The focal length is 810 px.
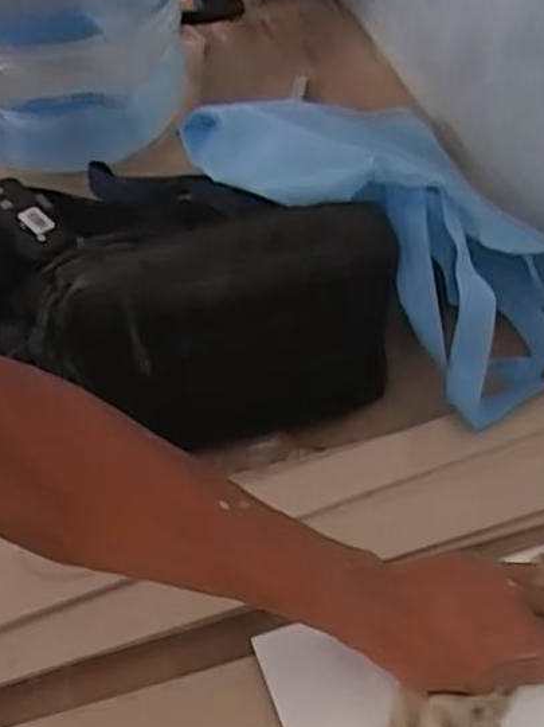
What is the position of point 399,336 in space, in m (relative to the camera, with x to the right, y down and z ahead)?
(0.110, -0.015, 0.716)

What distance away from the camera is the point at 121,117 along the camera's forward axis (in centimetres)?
89.7

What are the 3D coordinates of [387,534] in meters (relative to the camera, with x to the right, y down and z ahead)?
(0.085, 0.129, 0.580)

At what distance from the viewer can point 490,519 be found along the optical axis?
0.591 metres

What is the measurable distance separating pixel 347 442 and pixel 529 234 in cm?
23.2

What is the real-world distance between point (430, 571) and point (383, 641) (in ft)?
0.180

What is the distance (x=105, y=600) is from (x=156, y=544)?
0.175 metres

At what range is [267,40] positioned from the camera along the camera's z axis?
108.9 centimetres

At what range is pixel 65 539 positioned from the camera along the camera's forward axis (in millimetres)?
378

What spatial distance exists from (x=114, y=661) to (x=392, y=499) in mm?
235

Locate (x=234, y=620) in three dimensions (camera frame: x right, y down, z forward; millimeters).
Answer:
(-26, 175, 521)

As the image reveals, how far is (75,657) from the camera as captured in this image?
0.510 meters

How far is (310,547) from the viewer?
436 mm

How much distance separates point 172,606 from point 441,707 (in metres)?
0.189

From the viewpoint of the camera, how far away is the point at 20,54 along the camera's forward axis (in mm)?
805

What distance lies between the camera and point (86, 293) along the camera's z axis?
0.547m

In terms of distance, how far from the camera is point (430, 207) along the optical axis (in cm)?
64.3
